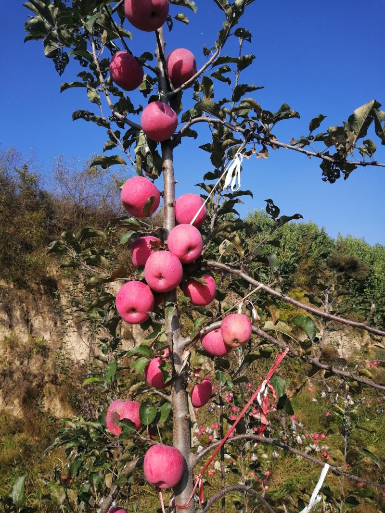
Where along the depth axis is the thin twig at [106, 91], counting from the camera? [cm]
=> 84.8 centimeters
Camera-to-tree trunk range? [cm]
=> 77.1 centimeters
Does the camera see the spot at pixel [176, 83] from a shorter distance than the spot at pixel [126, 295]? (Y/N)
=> N
